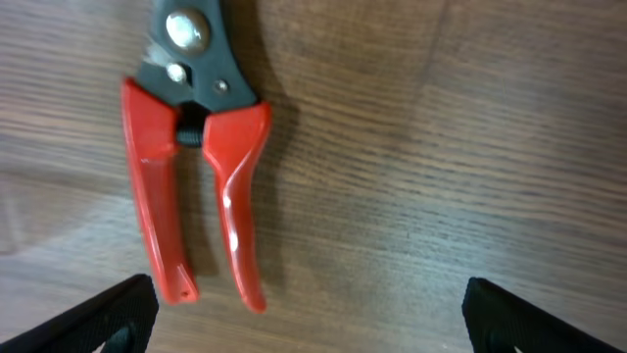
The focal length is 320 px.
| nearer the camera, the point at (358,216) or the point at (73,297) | point at (358,216) |
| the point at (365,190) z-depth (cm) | 13.1 |
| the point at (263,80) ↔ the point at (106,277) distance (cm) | 12.9 |
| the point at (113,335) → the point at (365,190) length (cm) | 9.5 |
